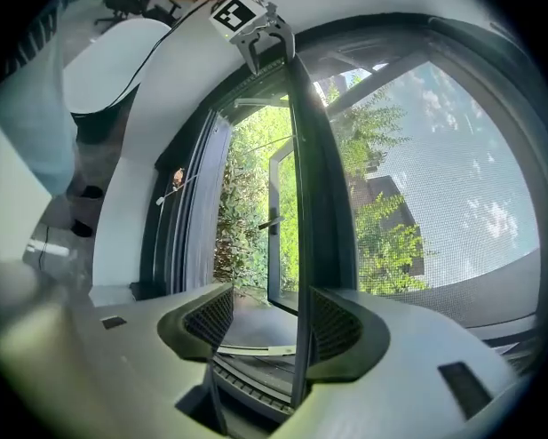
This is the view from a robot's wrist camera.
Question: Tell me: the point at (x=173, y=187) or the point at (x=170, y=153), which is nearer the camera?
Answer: the point at (x=170, y=153)

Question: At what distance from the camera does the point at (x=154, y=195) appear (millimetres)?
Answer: 675 mm

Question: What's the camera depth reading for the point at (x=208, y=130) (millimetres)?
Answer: 351 mm

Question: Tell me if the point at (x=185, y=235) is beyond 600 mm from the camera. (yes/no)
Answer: no

